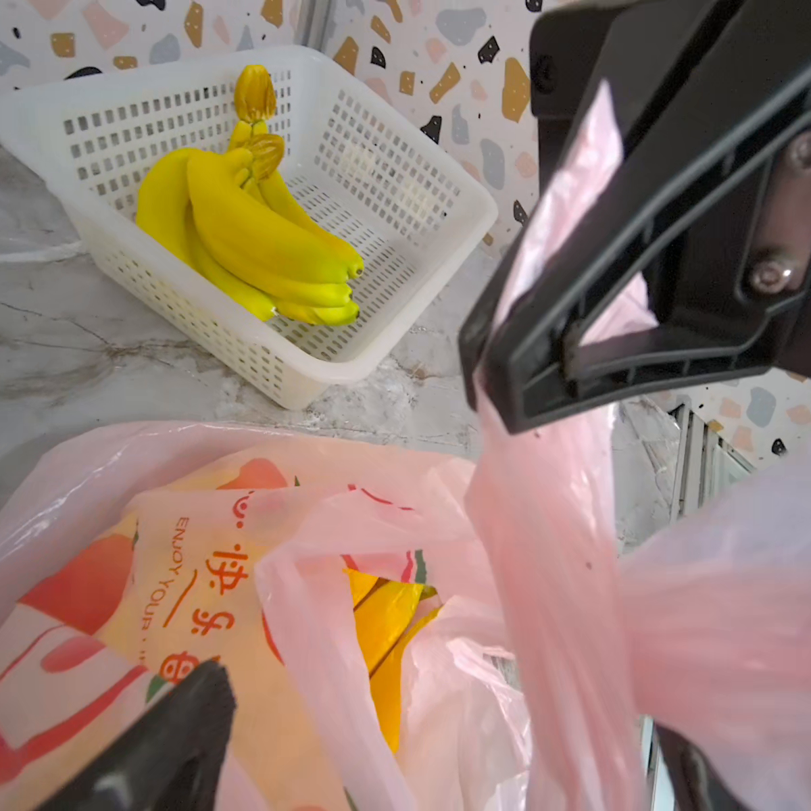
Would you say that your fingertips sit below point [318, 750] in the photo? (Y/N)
N

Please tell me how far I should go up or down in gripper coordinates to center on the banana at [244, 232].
up 2.2 inches

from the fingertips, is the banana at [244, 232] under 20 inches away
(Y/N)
Y

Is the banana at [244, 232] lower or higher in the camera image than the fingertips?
higher

